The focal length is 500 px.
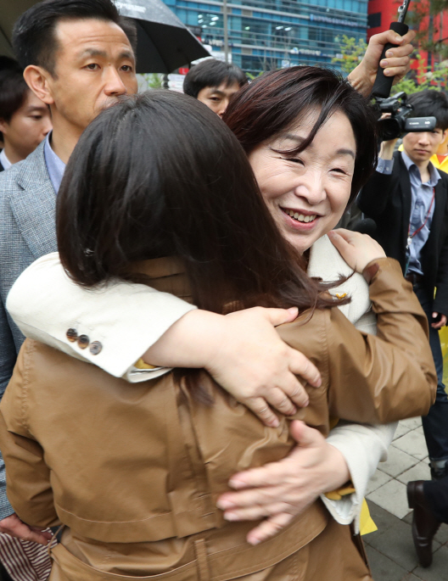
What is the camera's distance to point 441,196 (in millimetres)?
3248

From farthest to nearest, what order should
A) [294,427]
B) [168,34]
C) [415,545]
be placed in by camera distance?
1. [168,34]
2. [415,545]
3. [294,427]

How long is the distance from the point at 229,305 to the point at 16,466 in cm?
60

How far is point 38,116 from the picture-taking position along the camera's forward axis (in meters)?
3.18

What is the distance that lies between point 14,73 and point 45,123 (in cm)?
34

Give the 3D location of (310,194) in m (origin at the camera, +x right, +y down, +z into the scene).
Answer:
(0.22, -0.24, 1.26)

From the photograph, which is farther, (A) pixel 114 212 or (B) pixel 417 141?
(B) pixel 417 141

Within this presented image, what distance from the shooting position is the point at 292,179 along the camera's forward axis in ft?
4.19

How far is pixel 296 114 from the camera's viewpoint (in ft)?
4.19

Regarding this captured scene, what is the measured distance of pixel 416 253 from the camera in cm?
323

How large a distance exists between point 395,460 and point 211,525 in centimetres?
288

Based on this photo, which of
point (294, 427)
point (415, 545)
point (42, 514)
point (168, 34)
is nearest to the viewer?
point (294, 427)

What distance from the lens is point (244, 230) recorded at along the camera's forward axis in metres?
0.88

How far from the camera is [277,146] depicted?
4.29 ft

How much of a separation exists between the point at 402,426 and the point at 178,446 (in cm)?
340

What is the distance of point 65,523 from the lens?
1.01m

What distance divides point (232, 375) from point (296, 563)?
0.45 metres

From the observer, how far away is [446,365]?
3.49 metres

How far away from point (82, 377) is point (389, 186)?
243cm

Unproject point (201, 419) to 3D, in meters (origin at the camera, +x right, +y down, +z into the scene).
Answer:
(-0.04, 0.22, 0.88)

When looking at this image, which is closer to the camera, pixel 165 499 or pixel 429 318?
pixel 165 499

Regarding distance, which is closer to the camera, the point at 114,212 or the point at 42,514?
the point at 114,212

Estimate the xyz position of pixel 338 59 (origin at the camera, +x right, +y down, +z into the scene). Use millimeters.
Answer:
(5205, -10449, 22719)
